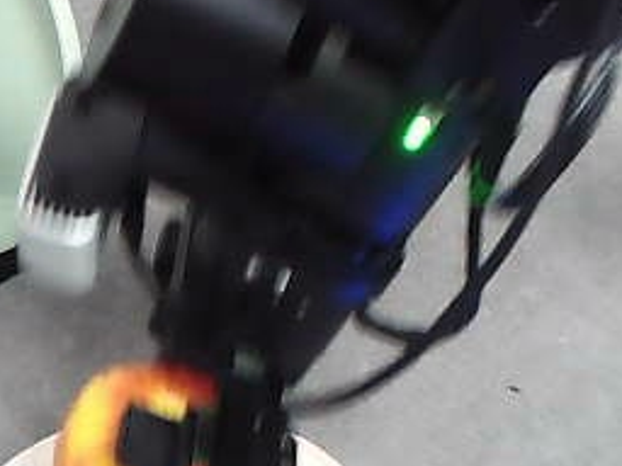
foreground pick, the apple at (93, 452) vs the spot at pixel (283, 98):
spot at pixel (283, 98)
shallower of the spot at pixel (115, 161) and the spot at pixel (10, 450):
spot at pixel (115, 161)
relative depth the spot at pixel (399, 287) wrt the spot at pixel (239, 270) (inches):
10.9
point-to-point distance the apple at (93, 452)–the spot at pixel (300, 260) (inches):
3.9
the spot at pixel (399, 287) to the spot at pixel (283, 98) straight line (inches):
13.2
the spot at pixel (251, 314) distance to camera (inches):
13.8
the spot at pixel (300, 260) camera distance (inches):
13.0
